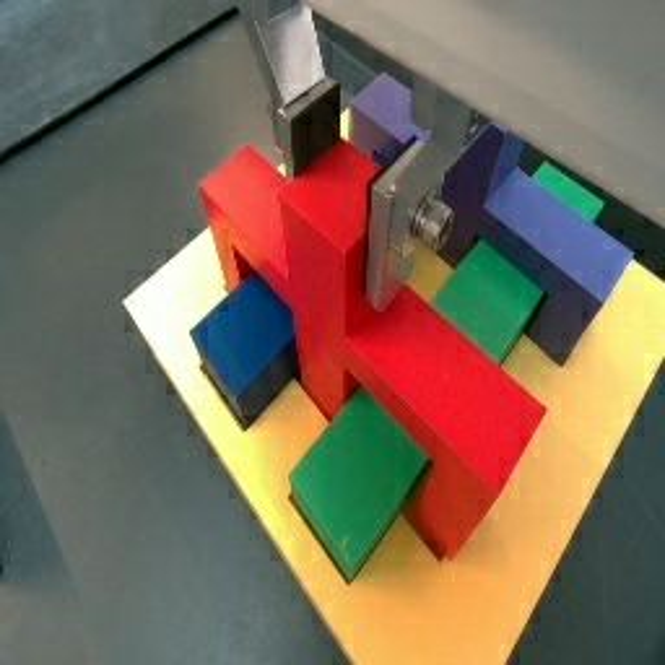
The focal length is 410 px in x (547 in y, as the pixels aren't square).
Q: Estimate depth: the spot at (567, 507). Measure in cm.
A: 18.0 cm.
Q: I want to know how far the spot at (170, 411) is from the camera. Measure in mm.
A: 263 mm.
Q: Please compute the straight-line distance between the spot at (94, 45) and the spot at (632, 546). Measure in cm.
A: 52.1 cm.
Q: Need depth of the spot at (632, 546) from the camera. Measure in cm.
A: 22.4 cm.
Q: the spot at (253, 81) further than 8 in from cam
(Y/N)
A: Y.
